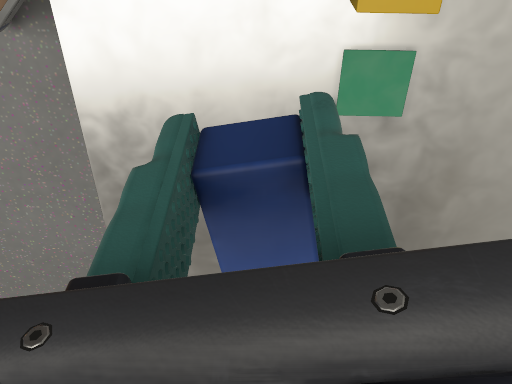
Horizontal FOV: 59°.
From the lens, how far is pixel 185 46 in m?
0.560

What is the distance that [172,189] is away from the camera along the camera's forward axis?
0.113m

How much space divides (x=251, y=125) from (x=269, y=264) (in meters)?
0.046

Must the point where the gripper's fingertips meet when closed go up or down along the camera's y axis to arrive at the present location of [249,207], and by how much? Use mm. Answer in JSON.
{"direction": "down", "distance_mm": 26}

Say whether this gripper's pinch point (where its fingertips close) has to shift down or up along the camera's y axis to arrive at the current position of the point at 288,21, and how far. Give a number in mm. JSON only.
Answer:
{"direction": "up", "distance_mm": 185}

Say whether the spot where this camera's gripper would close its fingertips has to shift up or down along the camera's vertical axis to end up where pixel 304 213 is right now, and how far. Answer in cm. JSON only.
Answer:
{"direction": "down", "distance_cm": 2.8}

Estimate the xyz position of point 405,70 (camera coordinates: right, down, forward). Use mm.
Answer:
(189, -154, 567)

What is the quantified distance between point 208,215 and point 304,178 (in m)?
0.032

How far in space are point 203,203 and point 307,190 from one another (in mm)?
31

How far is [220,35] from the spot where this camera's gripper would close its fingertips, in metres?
0.438

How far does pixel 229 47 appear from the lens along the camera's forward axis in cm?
56.0

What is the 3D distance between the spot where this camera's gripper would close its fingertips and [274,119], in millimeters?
10

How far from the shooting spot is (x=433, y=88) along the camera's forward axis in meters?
0.587

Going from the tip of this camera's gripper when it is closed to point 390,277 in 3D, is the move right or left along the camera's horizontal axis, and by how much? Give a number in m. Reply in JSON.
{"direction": "right", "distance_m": 0.020}

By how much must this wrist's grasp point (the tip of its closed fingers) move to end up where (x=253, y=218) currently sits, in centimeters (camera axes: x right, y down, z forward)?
(0.1, 2.9, -1.3)

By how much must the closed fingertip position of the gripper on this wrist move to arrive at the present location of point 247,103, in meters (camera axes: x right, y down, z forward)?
(-0.010, -0.098, 0.454)

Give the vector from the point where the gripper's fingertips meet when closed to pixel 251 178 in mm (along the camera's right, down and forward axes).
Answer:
(0, 17, -22)

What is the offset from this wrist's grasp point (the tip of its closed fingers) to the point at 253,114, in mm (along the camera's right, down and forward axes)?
(-2, -85, 463)

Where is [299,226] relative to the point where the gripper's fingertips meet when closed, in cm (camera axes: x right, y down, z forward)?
(1.5, 3.2, -1.2)

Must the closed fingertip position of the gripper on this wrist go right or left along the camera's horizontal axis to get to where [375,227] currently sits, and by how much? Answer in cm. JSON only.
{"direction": "right", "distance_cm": 2.5}
